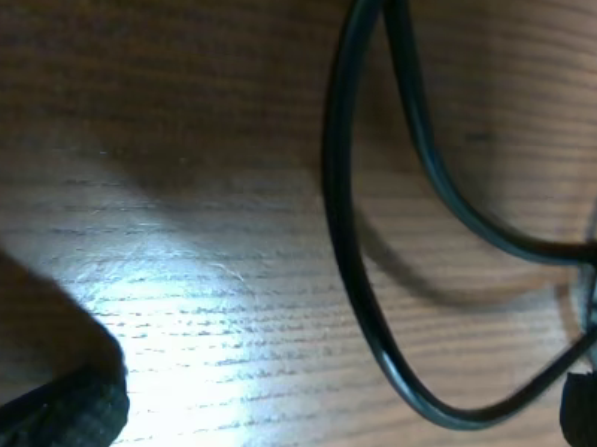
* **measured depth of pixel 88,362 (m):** 0.10
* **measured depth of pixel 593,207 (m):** 0.13
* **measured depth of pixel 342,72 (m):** 0.09
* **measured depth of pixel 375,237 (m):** 0.11
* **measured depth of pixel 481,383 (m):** 0.14
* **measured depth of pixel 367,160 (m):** 0.10
